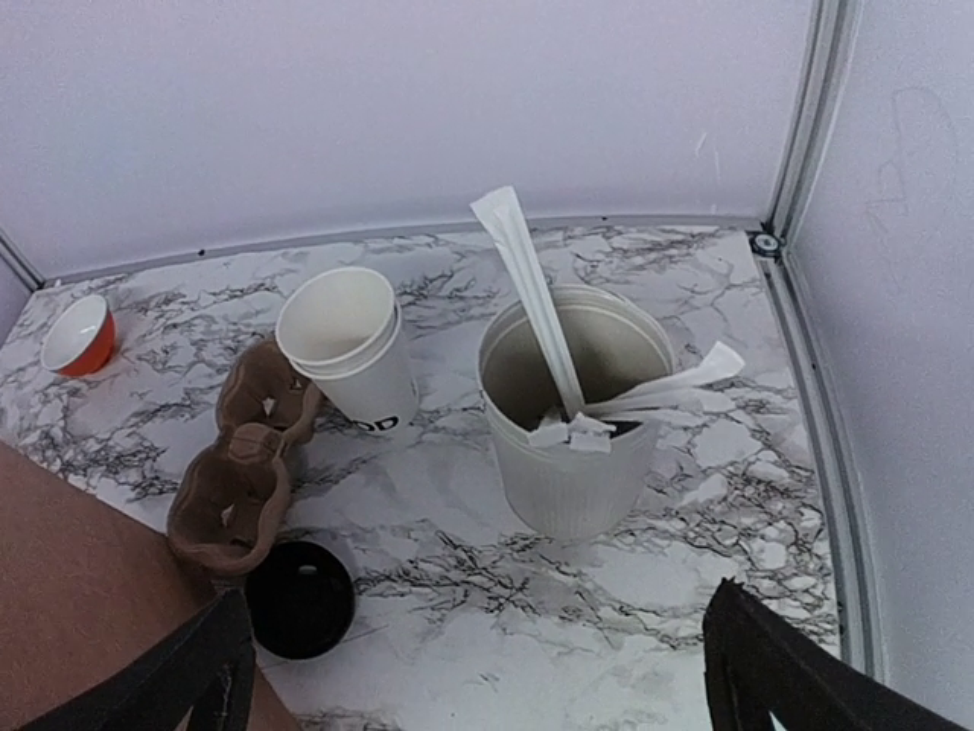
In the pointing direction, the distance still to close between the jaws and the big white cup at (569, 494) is 0.164 meters.
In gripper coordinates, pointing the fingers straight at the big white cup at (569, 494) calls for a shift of 0.054 meters to the right and 0.106 meters down.
